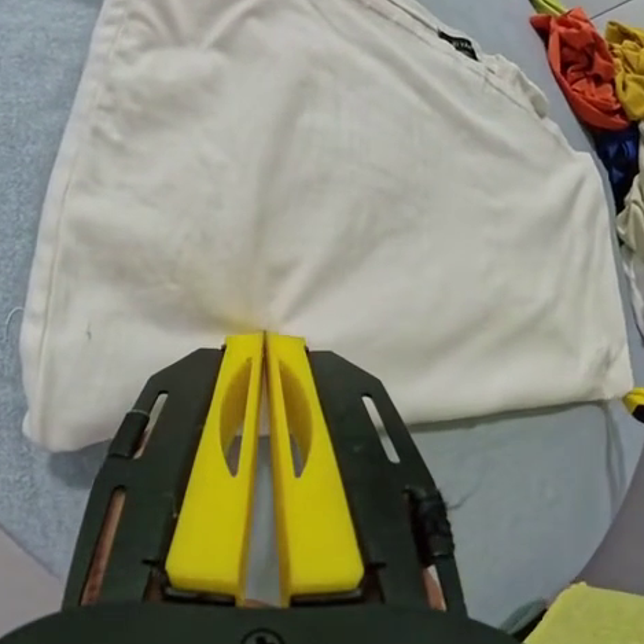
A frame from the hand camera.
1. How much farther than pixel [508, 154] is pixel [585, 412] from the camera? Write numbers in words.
seven centimetres
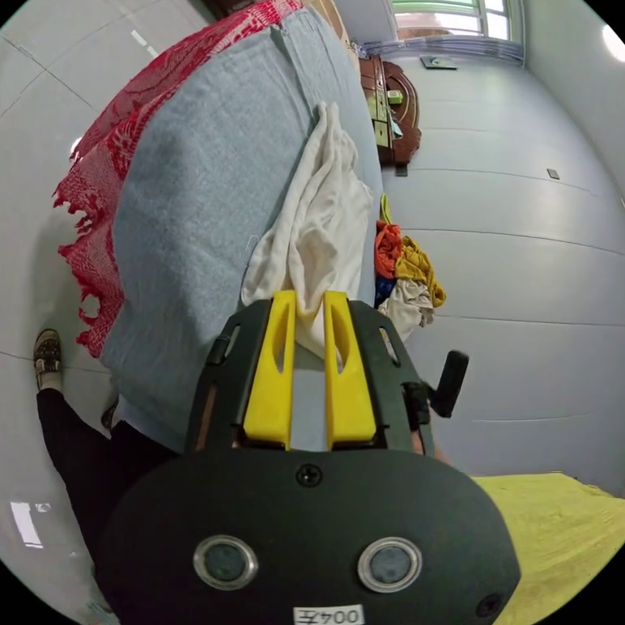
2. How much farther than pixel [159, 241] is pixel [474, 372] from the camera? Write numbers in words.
one hundred twenty centimetres
